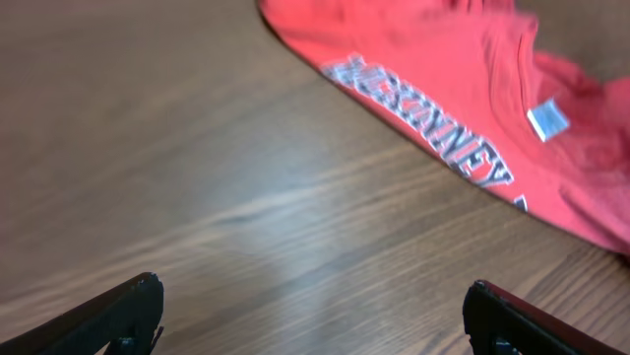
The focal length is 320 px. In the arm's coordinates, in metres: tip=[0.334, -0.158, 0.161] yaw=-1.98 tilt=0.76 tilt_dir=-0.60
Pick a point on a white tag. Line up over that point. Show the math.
White tag: at (547, 118)
Where the gripper would land: (278, 278)
Error right in the picture ≈ 0.268 m
Error up in the picture ≈ 0.158 m
Picture right, in the arm's axes = (cos(yaw), sin(yaw)) = (cos(-1.98), sin(-1.98)) = (-0.398, -0.917)
Picture up, in the arm's axes = (-sin(yaw), cos(yaw)) = (0.917, -0.398)
Move = error right · picture right + error up · picture up = 0.268 · (-0.398, -0.917) + 0.158 · (0.917, -0.398) = (0.038, -0.309) m
New position = tip + move = (0.334, -0.158) + (0.038, -0.309) = (0.372, -0.467) m
Length of the move = √(0.038² + (-0.309)²) = 0.311 m
Lined up before moving (within 0.02 m)? 0.311 ≥ 0.02, so no
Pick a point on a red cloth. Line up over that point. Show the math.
Red cloth: at (434, 59)
Where the gripper would land: (278, 278)
Error right in the picture ≈ 0.157 m
Error up in the picture ≈ 0.224 m
Picture right, in the arm's axes = (cos(yaw), sin(yaw)) = (cos(-1.98), sin(-1.98)) = (-0.398, -0.917)
Picture up, in the arm's axes = (-sin(yaw), cos(yaw)) = (0.917, -0.398)
Move = error right · picture right + error up · picture up = 0.157 · (-0.398, -0.917) + 0.224 · (0.917, -0.398) = (0.143, -0.233) m
New position = tip + move = (0.334, -0.158) + (0.143, -0.233) = (0.477, -0.391) m
Length of the move = √(0.143² + (-0.233)²) = 0.273 m
Lined up before moving (within 0.02 m)? 0.273 ≥ 0.02, so no
